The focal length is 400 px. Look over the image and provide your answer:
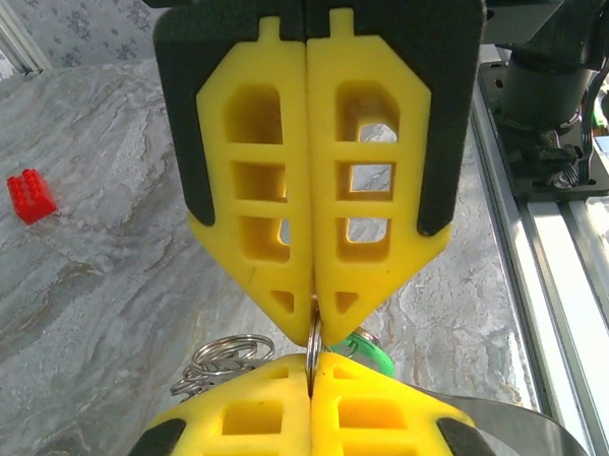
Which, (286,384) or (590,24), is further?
(590,24)

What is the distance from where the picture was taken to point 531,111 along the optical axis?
33.6 centimetres

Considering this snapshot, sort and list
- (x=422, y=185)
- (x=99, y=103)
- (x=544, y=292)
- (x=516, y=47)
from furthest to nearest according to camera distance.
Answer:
1. (x=99, y=103)
2. (x=516, y=47)
3. (x=544, y=292)
4. (x=422, y=185)

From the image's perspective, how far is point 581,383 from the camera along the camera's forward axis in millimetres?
228

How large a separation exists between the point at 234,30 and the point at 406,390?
0.069 meters

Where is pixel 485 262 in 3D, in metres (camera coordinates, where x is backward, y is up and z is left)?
(-0.288, -0.025, -0.131)

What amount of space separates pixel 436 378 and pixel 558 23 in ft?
0.815

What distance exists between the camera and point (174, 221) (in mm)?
370

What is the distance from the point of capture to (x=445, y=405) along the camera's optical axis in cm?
6.7

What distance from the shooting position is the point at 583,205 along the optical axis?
30.6 centimetres

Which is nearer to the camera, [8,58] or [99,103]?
[99,103]

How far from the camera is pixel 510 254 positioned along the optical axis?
0.290 meters

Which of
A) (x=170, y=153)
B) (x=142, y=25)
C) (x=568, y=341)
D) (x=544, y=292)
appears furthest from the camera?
(x=142, y=25)

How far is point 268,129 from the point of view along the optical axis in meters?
0.080

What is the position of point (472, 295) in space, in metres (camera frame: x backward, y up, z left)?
(-0.274, -0.046, -0.115)

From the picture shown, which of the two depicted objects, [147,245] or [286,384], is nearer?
[286,384]

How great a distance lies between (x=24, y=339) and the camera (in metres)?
0.314

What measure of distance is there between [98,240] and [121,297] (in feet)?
0.259

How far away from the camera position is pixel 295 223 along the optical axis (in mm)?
76

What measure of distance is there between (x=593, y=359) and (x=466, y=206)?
0.136 metres

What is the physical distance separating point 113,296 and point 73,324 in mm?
36

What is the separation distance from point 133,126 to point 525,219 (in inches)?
17.32

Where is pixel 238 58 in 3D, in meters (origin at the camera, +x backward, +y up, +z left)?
(-0.066, 0.028, 0.011)
